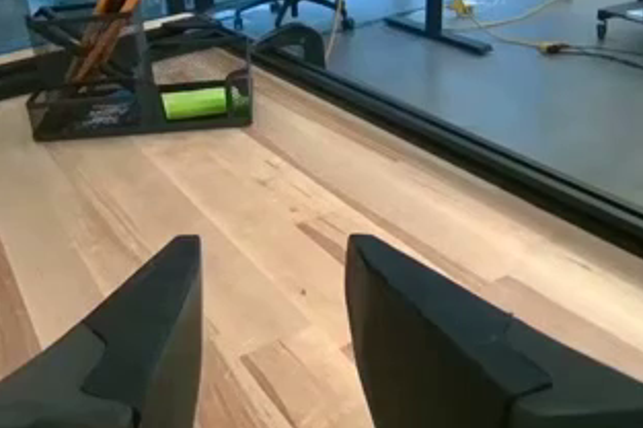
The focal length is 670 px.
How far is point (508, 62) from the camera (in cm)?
290.5
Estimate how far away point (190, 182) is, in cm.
51.2
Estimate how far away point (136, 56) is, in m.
0.64
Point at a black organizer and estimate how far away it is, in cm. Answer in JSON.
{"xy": [105, 105], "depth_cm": 61.6}
